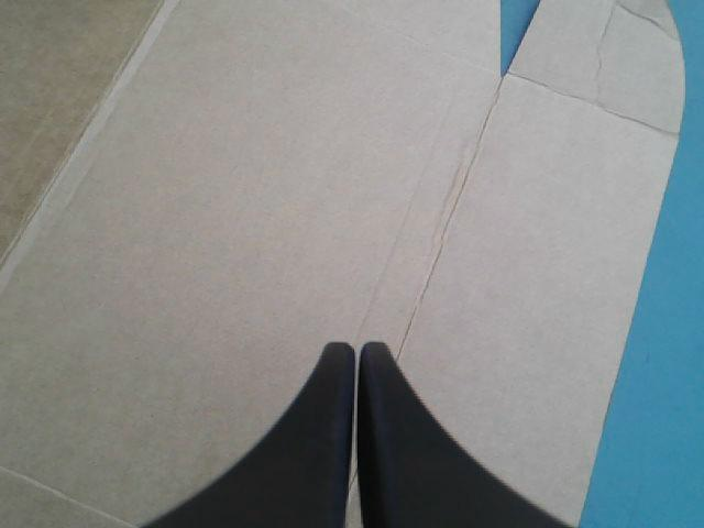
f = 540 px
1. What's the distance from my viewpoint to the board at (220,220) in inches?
10.6 inches
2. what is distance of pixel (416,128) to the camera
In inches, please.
11.4 inches
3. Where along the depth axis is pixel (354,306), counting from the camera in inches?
10.3 inches
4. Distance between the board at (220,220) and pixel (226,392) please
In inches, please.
3.2 inches
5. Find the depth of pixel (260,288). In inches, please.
10.3 inches
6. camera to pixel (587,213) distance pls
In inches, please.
11.1 inches
